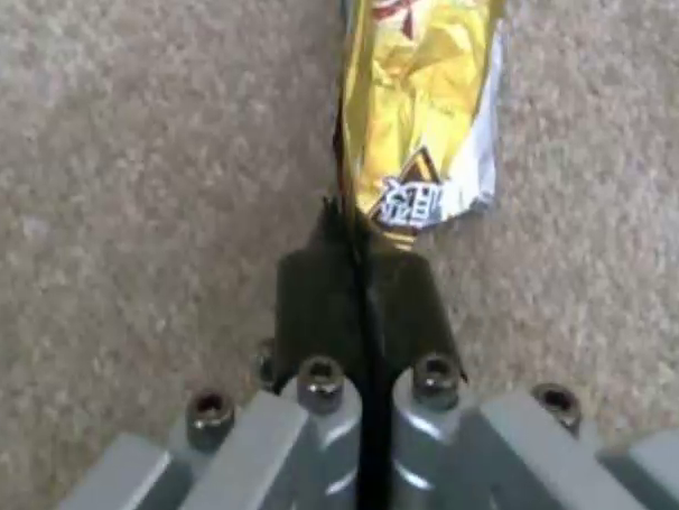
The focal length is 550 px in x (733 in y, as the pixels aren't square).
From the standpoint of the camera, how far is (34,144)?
12.5 cm

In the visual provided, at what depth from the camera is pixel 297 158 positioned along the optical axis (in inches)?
5.53

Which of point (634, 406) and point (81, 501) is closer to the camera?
point (81, 501)

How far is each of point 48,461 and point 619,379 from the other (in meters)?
0.138

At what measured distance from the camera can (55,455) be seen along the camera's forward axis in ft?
0.365

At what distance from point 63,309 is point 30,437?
21mm

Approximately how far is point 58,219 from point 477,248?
4.10 inches

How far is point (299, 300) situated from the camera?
10.9cm

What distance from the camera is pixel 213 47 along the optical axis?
143mm

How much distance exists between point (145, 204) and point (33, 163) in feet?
0.090

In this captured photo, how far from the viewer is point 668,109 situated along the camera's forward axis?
0.173m

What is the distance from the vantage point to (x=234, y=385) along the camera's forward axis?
0.124 m

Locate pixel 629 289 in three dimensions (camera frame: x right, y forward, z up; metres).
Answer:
(0.078, 0.154, -0.007)

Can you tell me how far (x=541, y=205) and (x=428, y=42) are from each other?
0.166 feet

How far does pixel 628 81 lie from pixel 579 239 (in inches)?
1.81

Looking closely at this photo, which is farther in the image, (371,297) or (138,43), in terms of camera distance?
(138,43)

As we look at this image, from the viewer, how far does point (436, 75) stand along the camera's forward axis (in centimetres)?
13.1

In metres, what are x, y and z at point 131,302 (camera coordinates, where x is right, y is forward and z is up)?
(-0.048, 0.122, -0.008)

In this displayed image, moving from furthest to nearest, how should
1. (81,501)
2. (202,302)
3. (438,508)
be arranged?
1. (202,302)
2. (438,508)
3. (81,501)

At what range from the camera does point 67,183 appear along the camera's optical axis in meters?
0.125

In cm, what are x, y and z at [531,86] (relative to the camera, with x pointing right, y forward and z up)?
(5.5, 16.3, 3.7)

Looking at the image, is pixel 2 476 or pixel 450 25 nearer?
pixel 2 476

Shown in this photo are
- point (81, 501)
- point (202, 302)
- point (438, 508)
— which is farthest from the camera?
point (202, 302)
